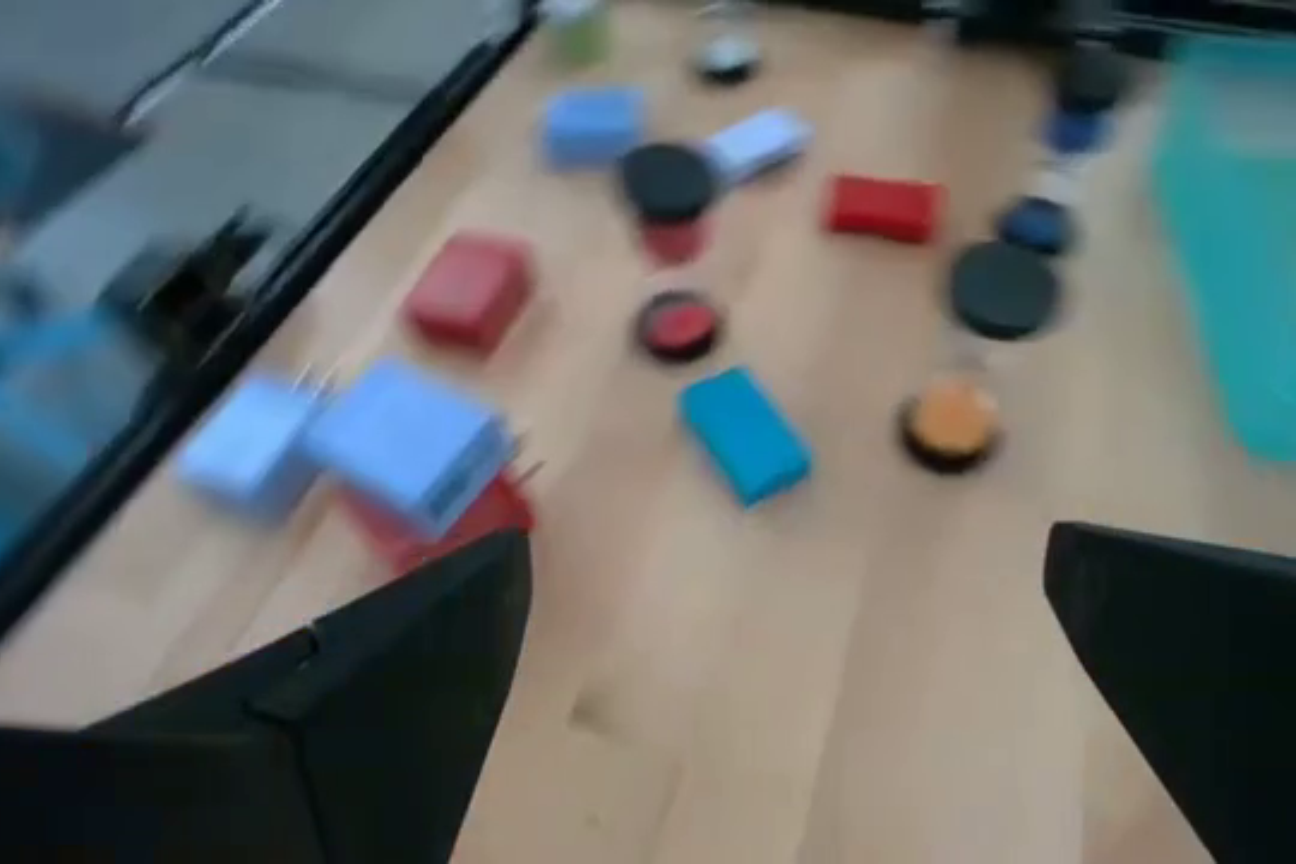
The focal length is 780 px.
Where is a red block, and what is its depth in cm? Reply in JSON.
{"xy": [886, 207], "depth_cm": 43.9}
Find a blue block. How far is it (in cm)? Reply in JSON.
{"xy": [759, 452], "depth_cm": 34.6}
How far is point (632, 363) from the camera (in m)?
0.397
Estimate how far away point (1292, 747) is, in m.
0.068
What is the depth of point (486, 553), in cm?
9.6
